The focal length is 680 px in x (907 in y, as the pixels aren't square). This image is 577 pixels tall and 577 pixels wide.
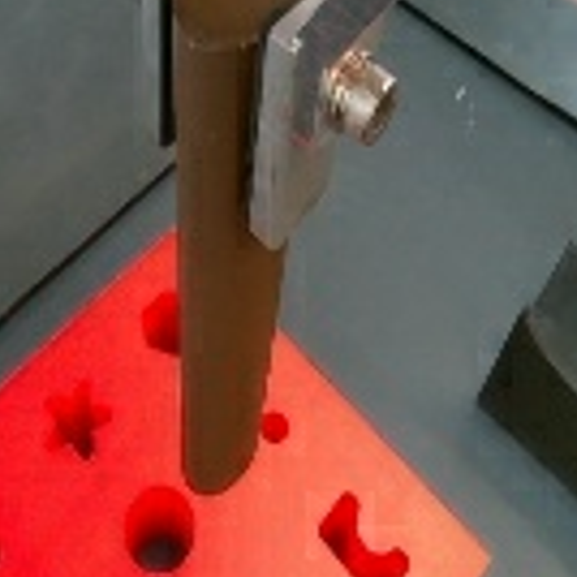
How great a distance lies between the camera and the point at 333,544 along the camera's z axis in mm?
380

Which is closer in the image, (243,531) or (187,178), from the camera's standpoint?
(187,178)

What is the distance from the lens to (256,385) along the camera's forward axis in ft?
0.65

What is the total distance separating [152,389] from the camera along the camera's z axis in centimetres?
36.9

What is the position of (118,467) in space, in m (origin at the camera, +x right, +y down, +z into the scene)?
(-0.089, 0.070, 0.345)

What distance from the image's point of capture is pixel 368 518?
0.35 m

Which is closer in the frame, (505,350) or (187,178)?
(187,178)

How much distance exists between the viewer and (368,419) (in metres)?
0.44

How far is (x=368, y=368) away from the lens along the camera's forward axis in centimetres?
45.6

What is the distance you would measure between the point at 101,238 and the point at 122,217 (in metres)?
0.02

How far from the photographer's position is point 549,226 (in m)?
0.54

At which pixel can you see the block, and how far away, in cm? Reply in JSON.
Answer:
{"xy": [264, 557], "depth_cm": 33.4}

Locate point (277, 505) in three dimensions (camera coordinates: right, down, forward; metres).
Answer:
(-0.006, 0.083, 0.348)

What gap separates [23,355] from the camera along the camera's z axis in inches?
16.65

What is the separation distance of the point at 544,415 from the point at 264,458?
0.566ft

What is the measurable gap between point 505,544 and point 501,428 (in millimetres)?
59

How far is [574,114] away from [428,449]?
28.4 centimetres

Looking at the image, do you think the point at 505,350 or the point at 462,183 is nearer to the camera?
the point at 505,350
